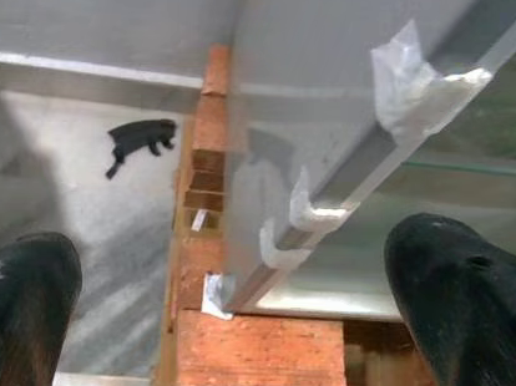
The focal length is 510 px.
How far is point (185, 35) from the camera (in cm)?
76.3
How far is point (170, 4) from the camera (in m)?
0.712
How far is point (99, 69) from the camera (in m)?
0.830
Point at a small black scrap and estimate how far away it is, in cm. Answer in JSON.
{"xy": [137, 142], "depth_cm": 88.0}
